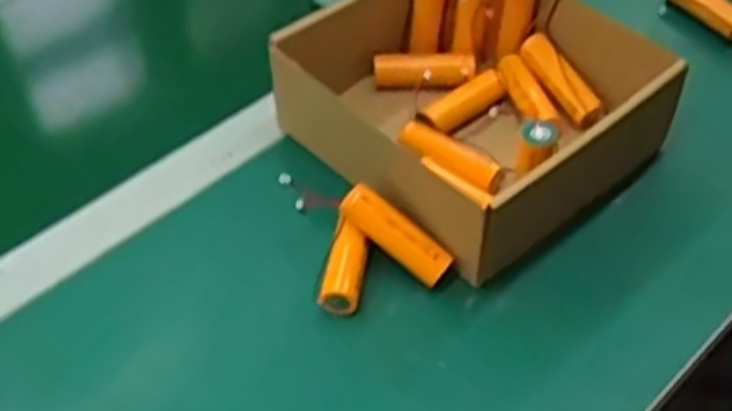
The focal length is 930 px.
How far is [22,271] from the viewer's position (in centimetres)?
57.9

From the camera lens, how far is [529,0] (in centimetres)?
63.9

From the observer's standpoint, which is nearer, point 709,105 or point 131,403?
point 131,403

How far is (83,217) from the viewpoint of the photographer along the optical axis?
0.599 metres

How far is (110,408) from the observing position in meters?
0.509

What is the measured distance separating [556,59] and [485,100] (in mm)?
56

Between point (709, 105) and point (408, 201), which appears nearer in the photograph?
point (408, 201)

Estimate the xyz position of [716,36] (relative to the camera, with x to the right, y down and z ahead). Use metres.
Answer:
(0.270, -0.130, 0.714)

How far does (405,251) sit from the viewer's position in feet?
1.767

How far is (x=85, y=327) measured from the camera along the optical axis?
0.518 meters

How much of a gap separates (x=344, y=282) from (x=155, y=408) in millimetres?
124

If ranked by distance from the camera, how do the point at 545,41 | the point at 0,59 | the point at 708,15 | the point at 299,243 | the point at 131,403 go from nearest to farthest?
1. the point at 131,403
2. the point at 299,243
3. the point at 545,41
4. the point at 708,15
5. the point at 0,59

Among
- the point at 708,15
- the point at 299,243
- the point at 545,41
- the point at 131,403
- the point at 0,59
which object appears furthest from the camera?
the point at 0,59

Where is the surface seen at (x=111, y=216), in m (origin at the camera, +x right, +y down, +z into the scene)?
(-0.163, 0.007, 0.604)

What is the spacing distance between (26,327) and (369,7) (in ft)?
1.005

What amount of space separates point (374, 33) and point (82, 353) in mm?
300

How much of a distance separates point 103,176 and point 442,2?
26.13 inches

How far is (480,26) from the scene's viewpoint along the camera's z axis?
2.109 feet

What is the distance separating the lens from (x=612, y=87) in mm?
629

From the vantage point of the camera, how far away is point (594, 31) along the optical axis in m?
0.625

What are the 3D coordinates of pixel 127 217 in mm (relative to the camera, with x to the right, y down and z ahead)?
(-154, 8, 607)

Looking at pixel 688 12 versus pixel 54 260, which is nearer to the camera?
pixel 54 260

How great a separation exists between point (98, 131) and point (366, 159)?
67.5 centimetres
